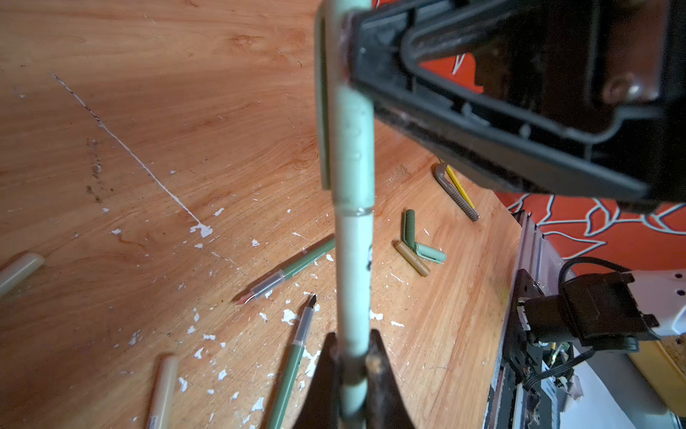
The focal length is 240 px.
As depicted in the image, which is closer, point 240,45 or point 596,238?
point 240,45

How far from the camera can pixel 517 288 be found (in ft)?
1.445

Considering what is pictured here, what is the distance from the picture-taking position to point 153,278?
184 millimetres

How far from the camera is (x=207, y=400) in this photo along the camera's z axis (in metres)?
0.171

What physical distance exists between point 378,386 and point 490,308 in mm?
397

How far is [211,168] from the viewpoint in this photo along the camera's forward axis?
24.3 cm

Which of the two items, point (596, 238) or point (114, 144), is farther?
point (596, 238)

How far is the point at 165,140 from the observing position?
0.232m

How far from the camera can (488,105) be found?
61 mm

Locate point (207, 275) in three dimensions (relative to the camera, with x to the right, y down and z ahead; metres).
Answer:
(-0.119, 0.054, 0.203)

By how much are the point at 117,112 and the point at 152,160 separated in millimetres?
53

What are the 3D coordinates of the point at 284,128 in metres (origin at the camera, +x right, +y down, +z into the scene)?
(-0.084, -0.096, 0.317)

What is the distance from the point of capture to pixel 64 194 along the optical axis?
177 mm

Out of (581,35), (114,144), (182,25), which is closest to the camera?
(581,35)

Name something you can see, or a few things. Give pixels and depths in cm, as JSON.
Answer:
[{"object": "mint pen cap", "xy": [348, 148], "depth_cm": 6.2}, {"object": "pale mint pen", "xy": [353, 282], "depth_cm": 6.6}]

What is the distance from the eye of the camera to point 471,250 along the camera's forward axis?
42.0cm

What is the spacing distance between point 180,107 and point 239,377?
0.817 ft

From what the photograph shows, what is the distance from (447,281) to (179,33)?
468 mm
